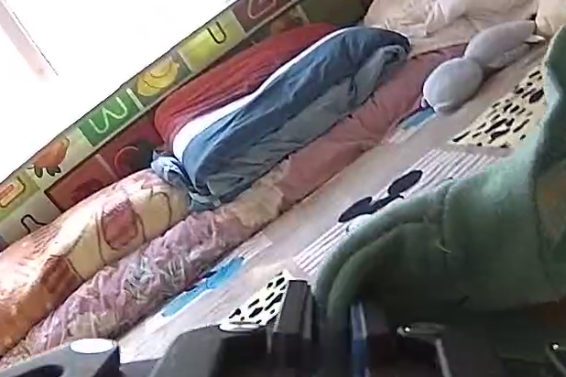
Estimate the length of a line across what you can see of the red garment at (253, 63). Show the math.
Physical span ≈ 52.3 cm
Edges: (157, 129), (312, 23)
Span in pixels = sqrt((312 - 157)^2 + (129 - 23)^2) = 188 px
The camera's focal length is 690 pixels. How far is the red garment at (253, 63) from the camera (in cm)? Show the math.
Distance from the camera = focal length * physical span / span in pixels = 690 * 52.3 / 188 = 192.0 cm
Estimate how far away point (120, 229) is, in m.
1.474
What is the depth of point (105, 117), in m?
1.792
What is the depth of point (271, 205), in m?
1.408
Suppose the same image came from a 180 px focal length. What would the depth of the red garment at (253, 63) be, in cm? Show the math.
Distance from the camera = focal length * physical span / span in pixels = 180 * 52.3 / 188 = 50.1 cm
